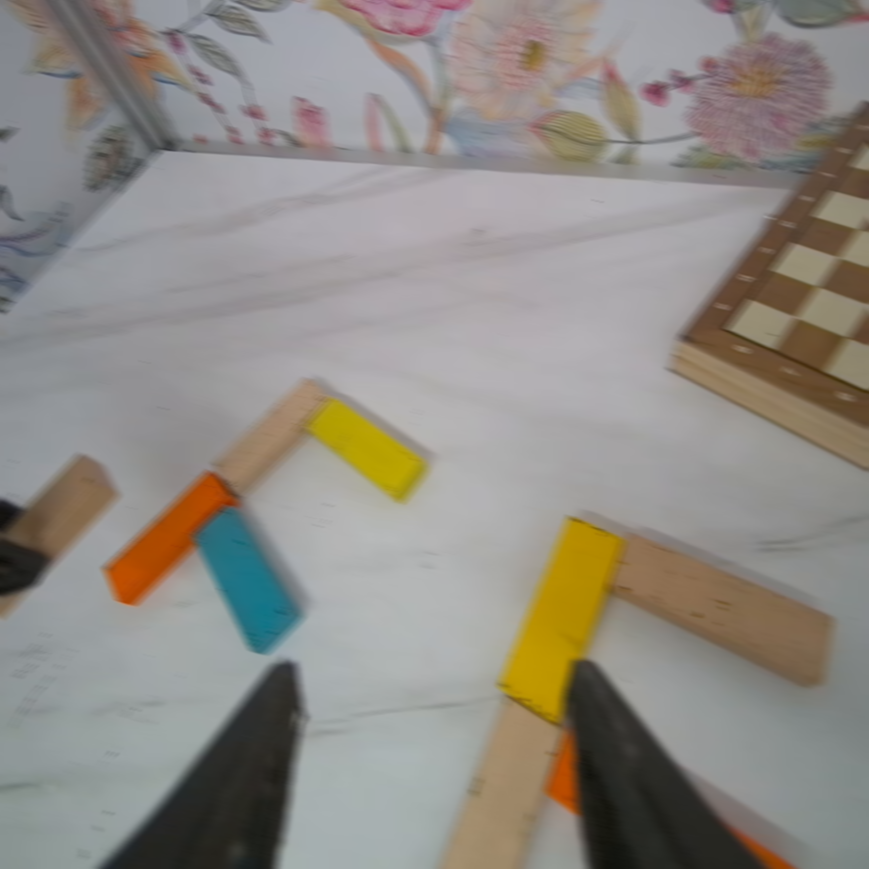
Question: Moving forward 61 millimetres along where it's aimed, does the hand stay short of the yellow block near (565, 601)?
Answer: yes

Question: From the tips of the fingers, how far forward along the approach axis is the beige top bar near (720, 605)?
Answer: 106 millimetres ahead.

